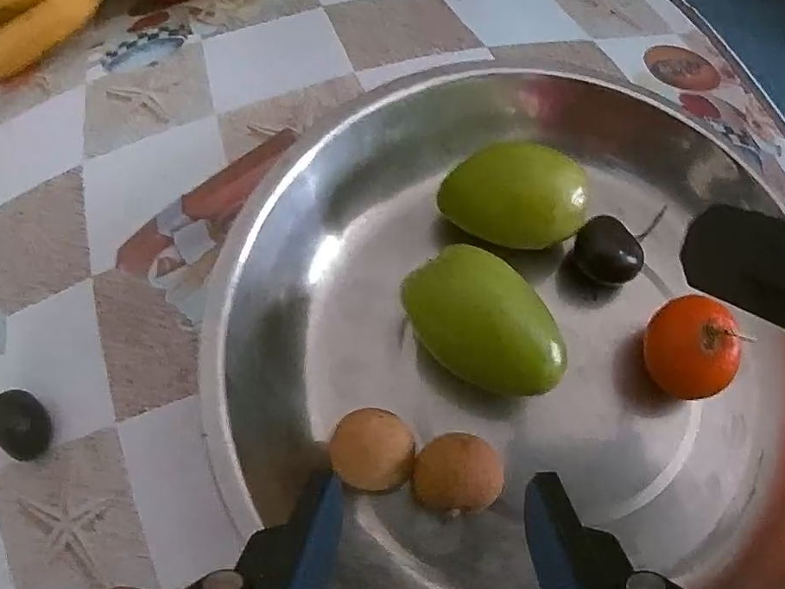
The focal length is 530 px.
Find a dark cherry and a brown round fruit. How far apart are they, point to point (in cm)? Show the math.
Dark cherry: pixel (607, 248), depth ~ 17.8 cm
Brown round fruit: pixel (458, 471), depth ~ 14.3 cm
Offset in the image plane ~ 8.8 cm
Depth offset = 17.8 - 14.3 = 3.5 cm
Total distance = sqrt(offset in the image plane**2 + depth offset**2) = sqrt(8.8**2 + 3.5**2) = 9.5 cm
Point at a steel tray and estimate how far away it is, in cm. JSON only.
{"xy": [281, 220], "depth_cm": 16.4}
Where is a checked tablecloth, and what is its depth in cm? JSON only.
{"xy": [264, 22], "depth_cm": 23.0}
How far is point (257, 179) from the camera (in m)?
0.198
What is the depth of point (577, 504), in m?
0.167
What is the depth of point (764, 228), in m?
0.079
